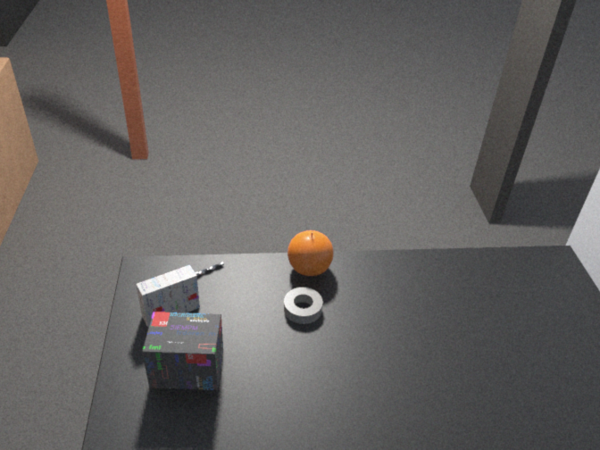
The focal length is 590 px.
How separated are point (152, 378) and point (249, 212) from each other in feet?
4.69

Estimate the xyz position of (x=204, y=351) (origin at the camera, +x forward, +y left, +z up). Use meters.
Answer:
(0.793, 0.129, -0.169)

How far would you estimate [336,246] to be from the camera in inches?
82.69

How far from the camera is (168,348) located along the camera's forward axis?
0.79m

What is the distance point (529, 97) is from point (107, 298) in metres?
1.50

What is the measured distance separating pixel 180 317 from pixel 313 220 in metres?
1.40

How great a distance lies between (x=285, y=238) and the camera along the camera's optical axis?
2.12m

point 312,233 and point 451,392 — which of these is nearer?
point 451,392

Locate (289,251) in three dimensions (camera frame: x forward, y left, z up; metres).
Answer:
(1.001, 0.017, -0.045)

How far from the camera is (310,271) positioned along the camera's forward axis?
0.99 meters

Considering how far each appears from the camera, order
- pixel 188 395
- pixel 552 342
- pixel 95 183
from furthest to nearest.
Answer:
pixel 95 183 > pixel 552 342 > pixel 188 395

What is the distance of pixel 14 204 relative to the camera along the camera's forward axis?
215.7 centimetres

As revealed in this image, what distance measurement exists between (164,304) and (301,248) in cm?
23.7

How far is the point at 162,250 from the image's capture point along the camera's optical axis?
2.05 meters

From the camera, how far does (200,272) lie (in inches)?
39.87

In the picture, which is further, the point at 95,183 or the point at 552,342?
the point at 95,183

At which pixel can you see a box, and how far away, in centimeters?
(169, 293), 90.3 centimeters

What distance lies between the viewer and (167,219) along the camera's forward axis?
2.18 metres
